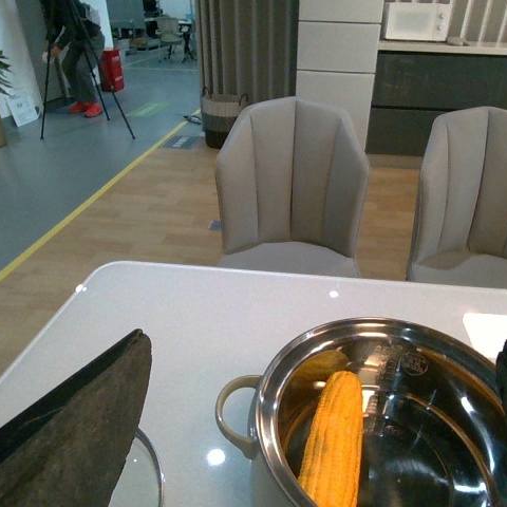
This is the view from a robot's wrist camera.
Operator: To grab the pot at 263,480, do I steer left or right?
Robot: Hmm, left.
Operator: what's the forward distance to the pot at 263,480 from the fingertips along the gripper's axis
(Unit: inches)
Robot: Roughly 4.8 inches ahead of the tips.
